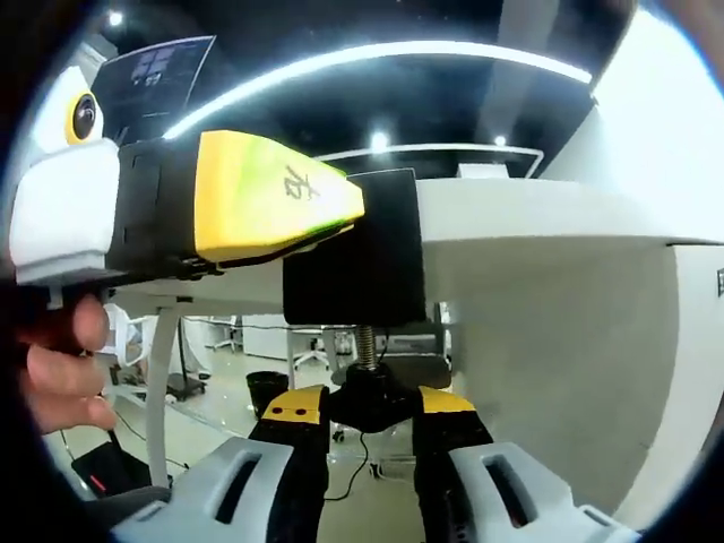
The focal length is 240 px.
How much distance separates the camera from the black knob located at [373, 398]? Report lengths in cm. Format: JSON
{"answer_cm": 9.2}
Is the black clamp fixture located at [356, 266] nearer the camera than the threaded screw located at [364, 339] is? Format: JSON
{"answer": true}
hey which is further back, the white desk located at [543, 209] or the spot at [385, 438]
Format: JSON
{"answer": "spot at [385, 438]"}
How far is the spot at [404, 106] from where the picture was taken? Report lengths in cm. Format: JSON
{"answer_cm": 241.4}
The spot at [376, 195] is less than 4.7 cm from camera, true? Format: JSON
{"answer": false}
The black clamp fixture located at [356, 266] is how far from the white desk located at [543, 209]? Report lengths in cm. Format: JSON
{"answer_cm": 7.2}
